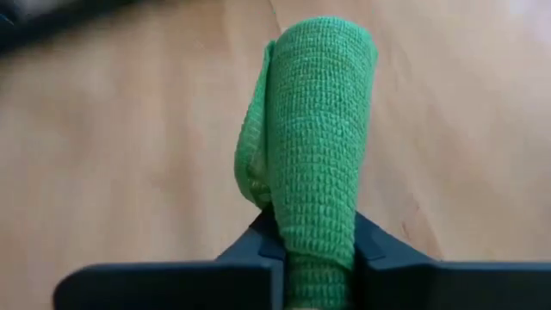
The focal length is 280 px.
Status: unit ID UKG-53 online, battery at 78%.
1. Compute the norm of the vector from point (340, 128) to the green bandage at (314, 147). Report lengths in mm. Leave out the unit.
10
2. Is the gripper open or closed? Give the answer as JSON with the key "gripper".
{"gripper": "closed on an object"}
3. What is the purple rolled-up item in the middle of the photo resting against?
The rolled-up item is green, not purple, and it's held between the gripper's black jaws.
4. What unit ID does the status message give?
UKG-53
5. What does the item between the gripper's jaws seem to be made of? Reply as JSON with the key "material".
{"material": "woven fabric"}
